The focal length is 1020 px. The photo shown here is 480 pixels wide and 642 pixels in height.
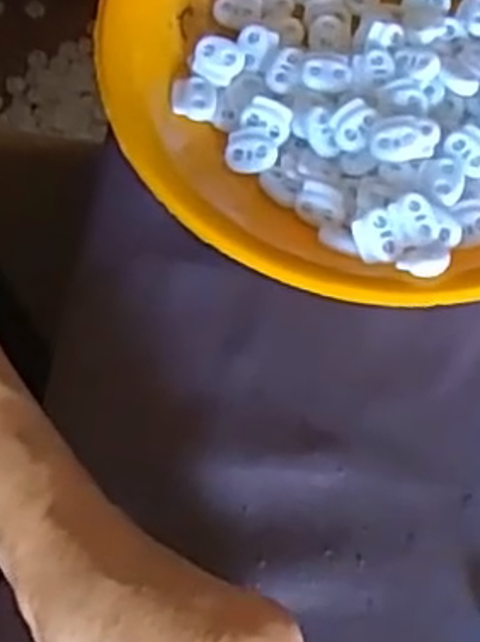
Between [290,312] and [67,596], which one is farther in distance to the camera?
[290,312]

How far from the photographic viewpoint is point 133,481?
39.0cm

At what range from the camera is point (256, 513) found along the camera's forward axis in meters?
0.39

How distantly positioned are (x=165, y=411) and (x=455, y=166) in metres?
0.15

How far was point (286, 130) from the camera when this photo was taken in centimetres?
42.7

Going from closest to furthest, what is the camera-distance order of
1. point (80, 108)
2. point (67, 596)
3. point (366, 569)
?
point (67, 596) < point (366, 569) < point (80, 108)

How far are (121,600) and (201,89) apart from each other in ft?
0.73

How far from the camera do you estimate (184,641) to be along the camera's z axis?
305 mm

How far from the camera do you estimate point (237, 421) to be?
399 millimetres

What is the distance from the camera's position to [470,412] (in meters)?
0.40

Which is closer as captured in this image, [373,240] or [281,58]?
[373,240]

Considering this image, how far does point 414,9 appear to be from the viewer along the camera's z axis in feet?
1.49

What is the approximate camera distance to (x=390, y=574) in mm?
382

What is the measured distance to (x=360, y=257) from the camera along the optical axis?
394 mm

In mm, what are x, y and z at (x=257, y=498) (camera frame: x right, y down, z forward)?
(7, 66, 390)

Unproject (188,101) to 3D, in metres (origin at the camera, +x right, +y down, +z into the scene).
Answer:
(-0.022, -0.094, 0.434)

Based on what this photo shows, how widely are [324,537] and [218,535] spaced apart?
1.54 inches

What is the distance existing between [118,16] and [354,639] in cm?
26.3

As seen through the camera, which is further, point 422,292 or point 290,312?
point 290,312

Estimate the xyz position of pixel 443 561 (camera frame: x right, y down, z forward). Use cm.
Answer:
(7.6, 8.9, 38.3)

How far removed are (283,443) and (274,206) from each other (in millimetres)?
97

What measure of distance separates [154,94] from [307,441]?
15.8 cm

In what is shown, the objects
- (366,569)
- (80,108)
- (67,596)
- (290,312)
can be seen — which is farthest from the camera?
(80,108)
